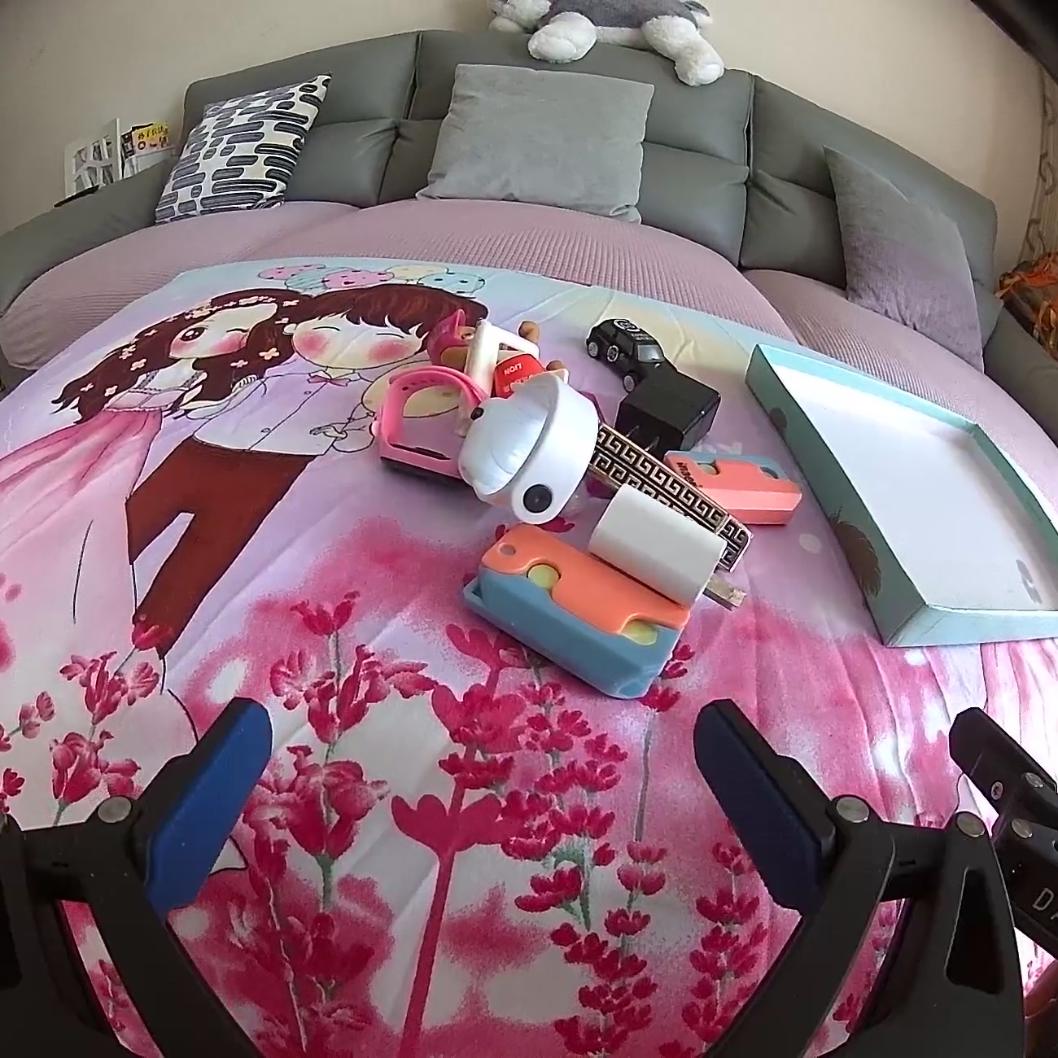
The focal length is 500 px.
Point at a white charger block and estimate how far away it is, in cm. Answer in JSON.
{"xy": [653, 540], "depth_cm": 15.6}
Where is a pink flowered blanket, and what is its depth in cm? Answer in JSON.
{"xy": [318, 651], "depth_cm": 15.5}
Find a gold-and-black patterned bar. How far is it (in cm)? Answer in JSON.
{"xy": [669, 481], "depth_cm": 18.6}
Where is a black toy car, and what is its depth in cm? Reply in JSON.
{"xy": [624, 347], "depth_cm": 28.2}
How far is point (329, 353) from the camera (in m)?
0.295
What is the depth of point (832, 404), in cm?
30.3
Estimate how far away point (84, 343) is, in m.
0.320
